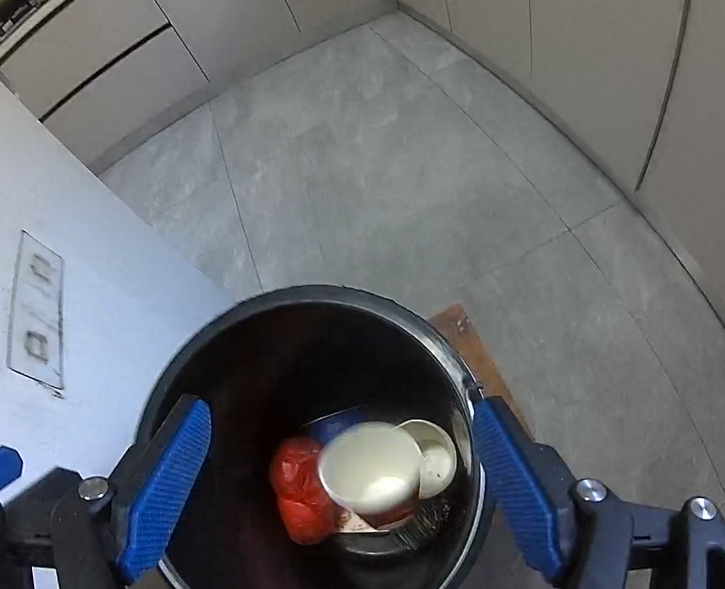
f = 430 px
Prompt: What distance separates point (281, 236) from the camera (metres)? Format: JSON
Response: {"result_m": 1.212}

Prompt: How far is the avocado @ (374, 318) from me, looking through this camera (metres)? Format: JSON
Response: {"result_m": null}

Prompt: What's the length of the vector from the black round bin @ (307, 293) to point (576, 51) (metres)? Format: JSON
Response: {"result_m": 0.940}

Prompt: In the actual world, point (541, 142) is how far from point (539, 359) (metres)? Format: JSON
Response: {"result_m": 0.648}

